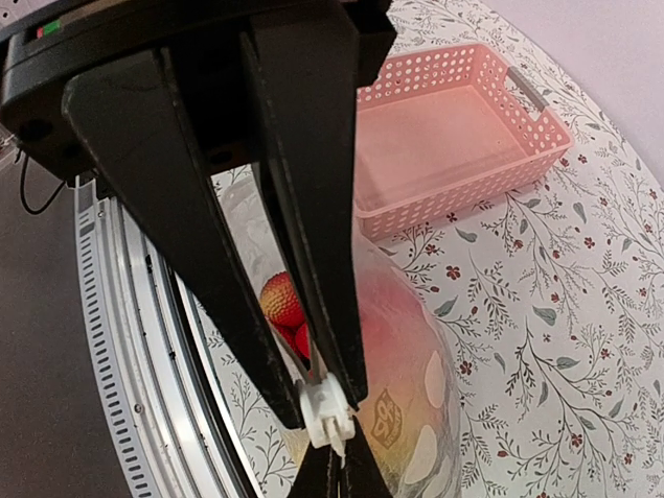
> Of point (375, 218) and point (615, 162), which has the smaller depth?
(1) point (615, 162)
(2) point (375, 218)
(2)
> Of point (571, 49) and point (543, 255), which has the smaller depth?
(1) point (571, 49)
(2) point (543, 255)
(2)
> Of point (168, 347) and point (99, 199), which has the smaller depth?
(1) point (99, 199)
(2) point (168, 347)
(2)
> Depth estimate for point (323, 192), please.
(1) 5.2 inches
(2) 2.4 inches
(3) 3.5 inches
(2)
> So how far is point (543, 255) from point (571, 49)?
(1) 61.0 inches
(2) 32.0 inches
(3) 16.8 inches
(3)
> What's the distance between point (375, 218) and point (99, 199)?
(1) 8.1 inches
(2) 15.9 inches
(2)
